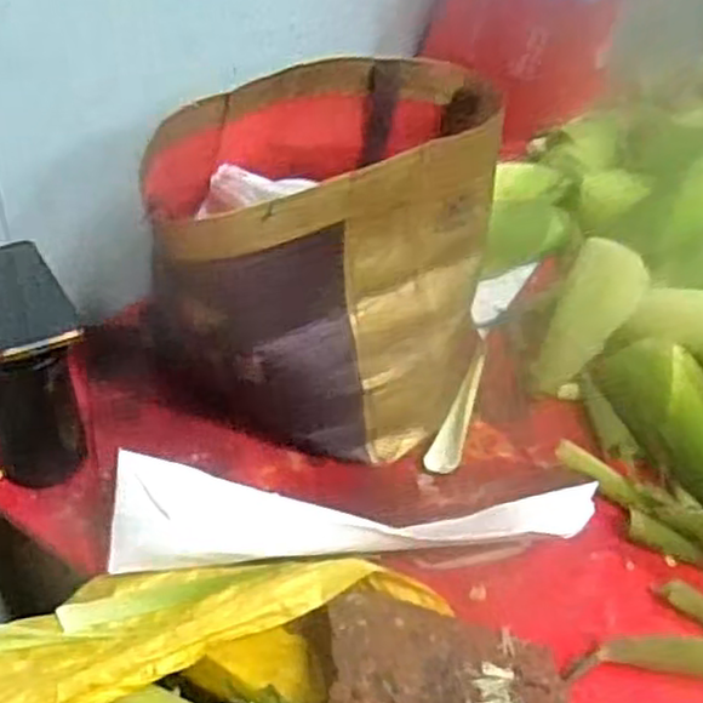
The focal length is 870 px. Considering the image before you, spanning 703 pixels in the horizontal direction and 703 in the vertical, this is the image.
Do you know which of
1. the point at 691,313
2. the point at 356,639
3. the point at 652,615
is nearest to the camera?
the point at 356,639

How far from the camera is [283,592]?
649 millimetres

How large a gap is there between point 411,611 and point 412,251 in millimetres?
320

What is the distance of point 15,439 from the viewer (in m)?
0.756

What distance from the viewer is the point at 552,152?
123.3cm

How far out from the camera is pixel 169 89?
94.1 cm

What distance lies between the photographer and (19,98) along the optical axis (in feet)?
2.530

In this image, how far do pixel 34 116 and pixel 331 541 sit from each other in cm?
46.7

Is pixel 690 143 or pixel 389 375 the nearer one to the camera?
pixel 389 375

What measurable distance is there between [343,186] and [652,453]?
399mm

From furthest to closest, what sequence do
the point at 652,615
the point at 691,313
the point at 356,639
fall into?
the point at 691,313, the point at 652,615, the point at 356,639

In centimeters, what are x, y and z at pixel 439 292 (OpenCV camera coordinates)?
(7.7, -5.1, 84.0)

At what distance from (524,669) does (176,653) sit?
0.843 ft

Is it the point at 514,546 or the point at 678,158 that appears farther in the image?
the point at 678,158

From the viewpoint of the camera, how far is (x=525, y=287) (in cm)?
112.8

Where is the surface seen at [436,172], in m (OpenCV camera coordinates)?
(0.068, -0.147, 0.783)

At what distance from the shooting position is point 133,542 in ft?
2.137

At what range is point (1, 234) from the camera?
0.795 meters

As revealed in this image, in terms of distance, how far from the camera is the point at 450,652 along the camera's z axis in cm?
63.6

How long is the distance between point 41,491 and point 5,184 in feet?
0.932

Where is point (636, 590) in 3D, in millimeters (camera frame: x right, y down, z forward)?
(239, 206, 763)

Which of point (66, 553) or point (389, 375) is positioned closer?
point (66, 553)

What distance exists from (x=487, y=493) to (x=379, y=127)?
381 mm
